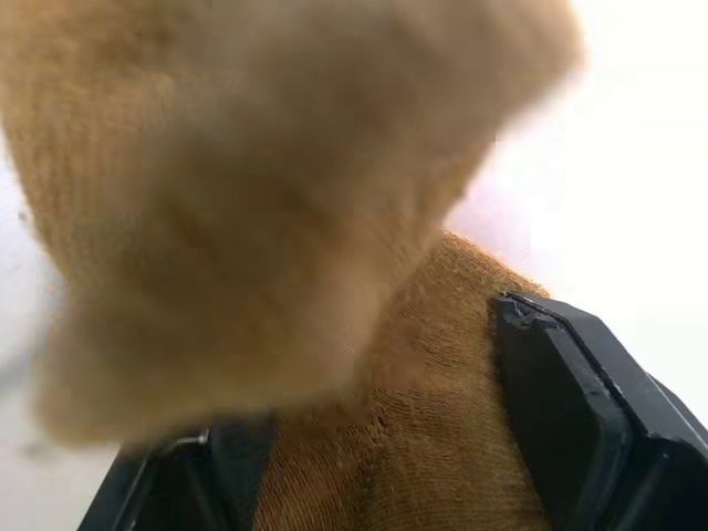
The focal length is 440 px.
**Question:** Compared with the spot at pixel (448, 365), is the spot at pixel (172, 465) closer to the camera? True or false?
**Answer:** True

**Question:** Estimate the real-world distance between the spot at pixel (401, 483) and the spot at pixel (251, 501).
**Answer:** The distance is about 0.028 meters.

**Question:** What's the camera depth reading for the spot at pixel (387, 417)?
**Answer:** Around 0.088 meters.

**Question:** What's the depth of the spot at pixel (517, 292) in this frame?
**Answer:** Looks like 0.098 meters.

